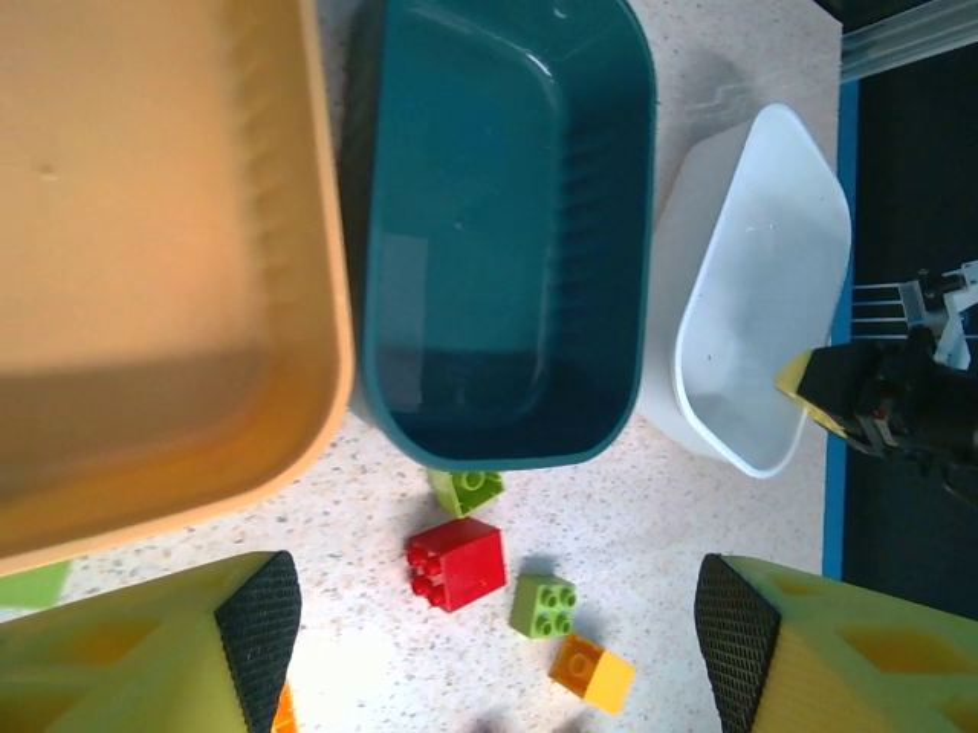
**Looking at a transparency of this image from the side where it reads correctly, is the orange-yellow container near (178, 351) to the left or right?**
left

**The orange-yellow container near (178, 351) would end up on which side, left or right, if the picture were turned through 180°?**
right

